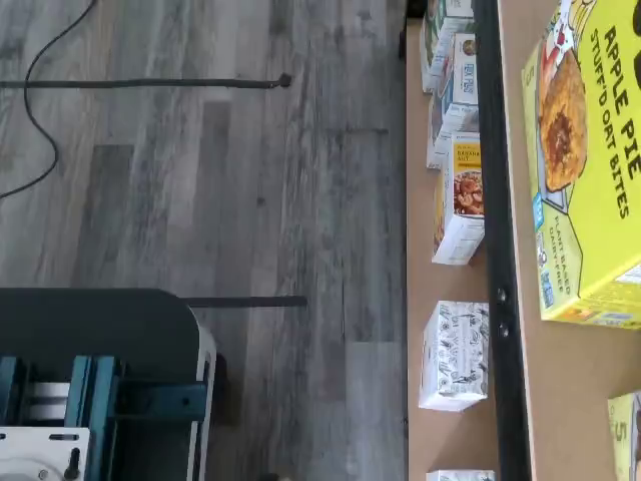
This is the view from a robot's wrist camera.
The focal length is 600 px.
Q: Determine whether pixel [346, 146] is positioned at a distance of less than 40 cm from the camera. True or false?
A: false
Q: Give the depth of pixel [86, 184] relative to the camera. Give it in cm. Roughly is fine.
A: About 98 cm from the camera.
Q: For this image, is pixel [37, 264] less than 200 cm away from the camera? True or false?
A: true
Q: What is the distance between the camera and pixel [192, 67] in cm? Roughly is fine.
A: About 104 cm.
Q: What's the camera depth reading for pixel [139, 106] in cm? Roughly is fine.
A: Its depth is about 102 cm.
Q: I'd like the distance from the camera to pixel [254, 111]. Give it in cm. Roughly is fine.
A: Close to 101 cm.
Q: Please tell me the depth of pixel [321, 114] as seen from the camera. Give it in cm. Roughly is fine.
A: It's 100 cm away.
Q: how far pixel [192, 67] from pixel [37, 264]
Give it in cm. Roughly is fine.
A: Around 41 cm, point to point.
